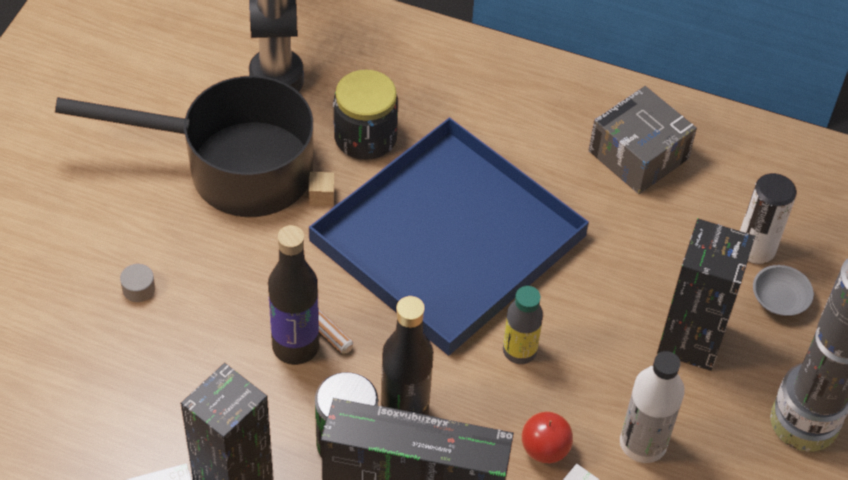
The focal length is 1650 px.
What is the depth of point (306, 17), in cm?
240.9
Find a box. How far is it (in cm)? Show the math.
Pixel: (642, 139)
Edges: (608, 110), (675, 167)
Apparent size = sqrt((675 - 608)**2 + (167 - 110)**2) = 88 px
Real size ~ 12.1 cm
Depth = focal length * real size / apparent size = 1650 * 12.1 / 88 = 226.9 cm
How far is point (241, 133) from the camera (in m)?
2.269
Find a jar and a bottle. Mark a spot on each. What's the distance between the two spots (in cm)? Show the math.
Jar: pixel (365, 114), depth ~ 217.7 cm
Bottle: pixel (523, 326), depth ~ 200.1 cm
Difference across the image ~ 33.6 cm
Depth difference = 217.7 - 200.1 = 17.6 cm
Distance = sqrt(difference across the image**2 + depth difference**2) = sqrt(33.6**2 + 17.6**2) = 37.9 cm
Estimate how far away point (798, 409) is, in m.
1.965
